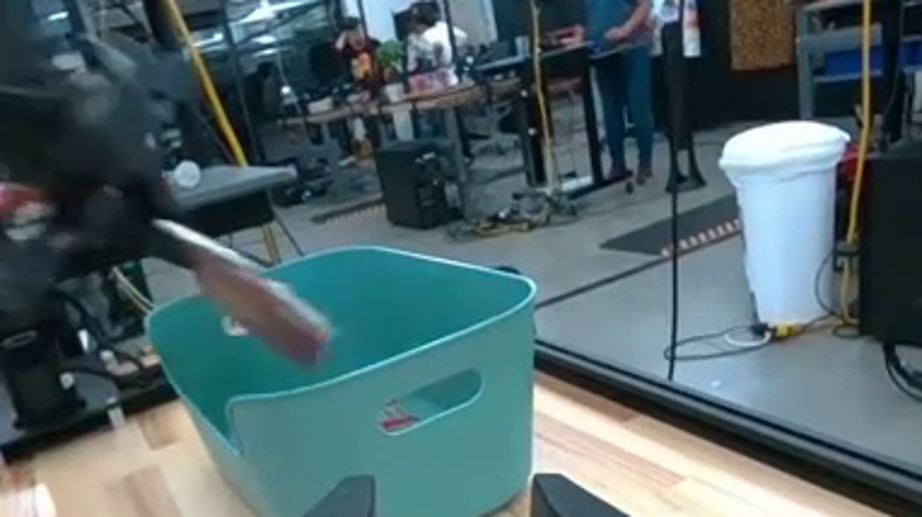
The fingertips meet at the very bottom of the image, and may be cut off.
Compute the distance from the fingertips to the teal basket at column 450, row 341.

about 27.8 centimeters

